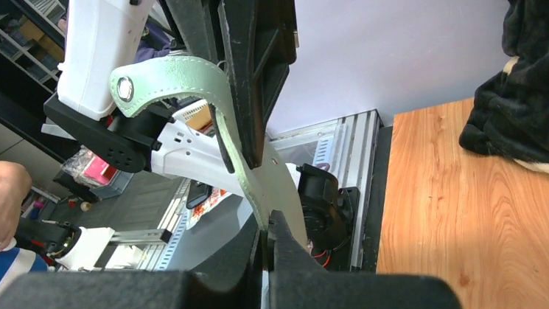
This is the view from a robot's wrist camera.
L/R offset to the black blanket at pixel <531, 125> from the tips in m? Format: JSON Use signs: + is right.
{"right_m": 0.320}

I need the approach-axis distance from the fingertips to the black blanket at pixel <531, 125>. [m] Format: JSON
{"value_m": 0.223}

